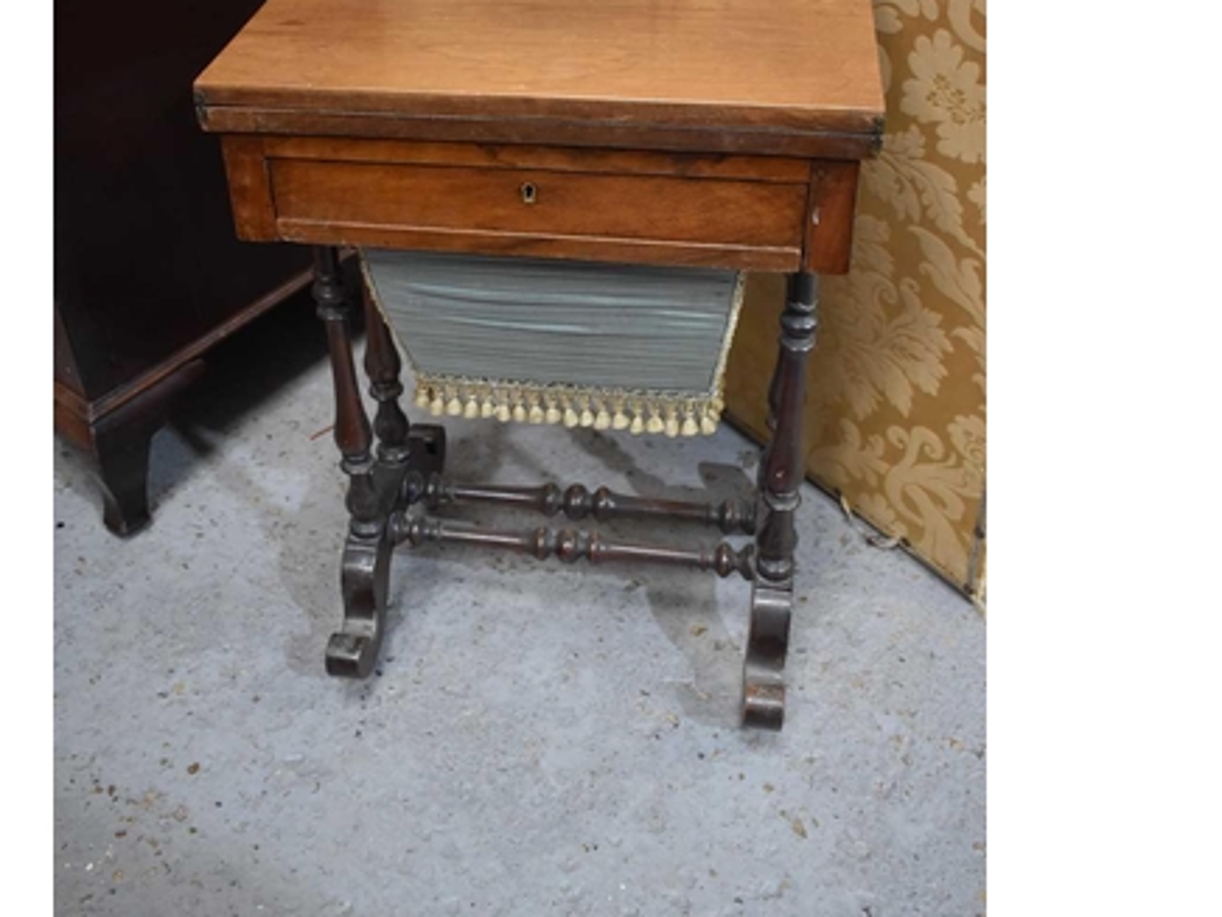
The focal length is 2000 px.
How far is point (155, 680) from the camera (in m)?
2.117
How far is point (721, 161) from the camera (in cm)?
167.4
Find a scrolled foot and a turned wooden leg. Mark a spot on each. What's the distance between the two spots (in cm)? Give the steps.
Scrolled foot: at (766, 654), depth ≈ 203.8 cm
Turned wooden leg: at (777, 508), depth ≈ 198.3 cm
Offset in the image plane ≈ 15.5 cm
Depth offset = 203.8 - 198.3 = 5.5 cm
Straight-line distance = √(offset in the image plane² + depth offset²) = √(15.5² + 5.5²) = 16.4 cm
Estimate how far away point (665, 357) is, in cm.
188.4
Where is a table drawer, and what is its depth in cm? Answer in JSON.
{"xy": [545, 208], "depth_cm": 173.2}
